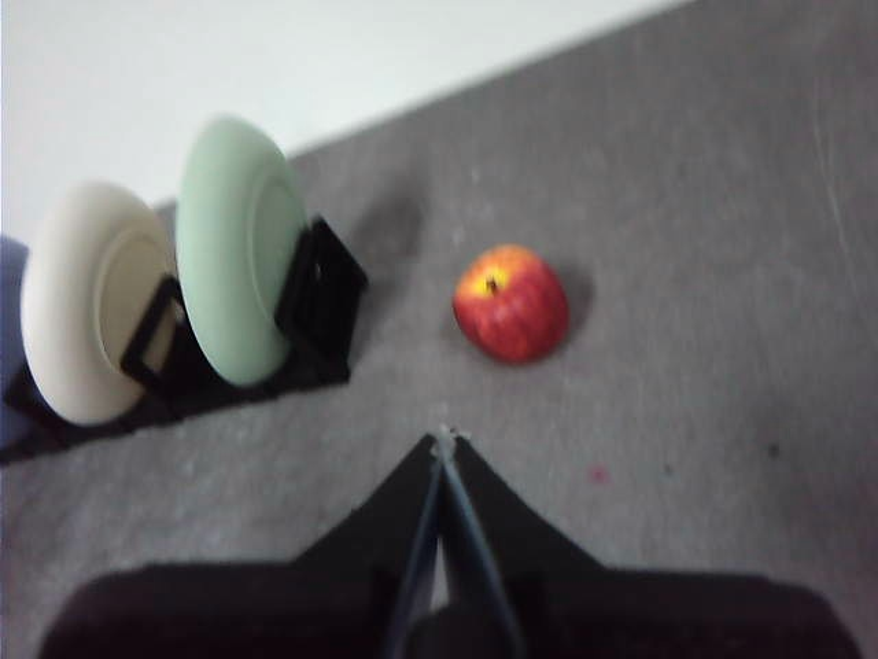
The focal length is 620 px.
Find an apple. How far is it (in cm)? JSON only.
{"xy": [511, 304], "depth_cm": 37.5}
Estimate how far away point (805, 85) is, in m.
0.473
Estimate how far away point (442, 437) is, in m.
0.126
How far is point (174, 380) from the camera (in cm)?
54.5
